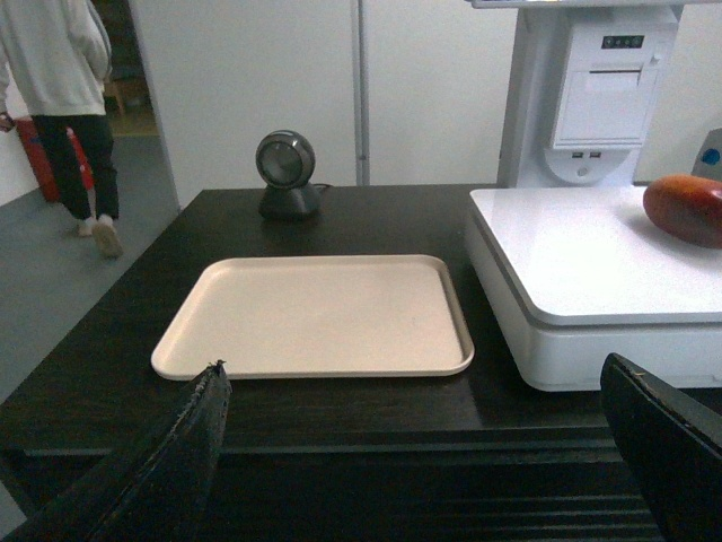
Q1. Give the straight-line distance between the dark red mango and the tool tip. (Unit: cm)
A1. Around 43.0 cm

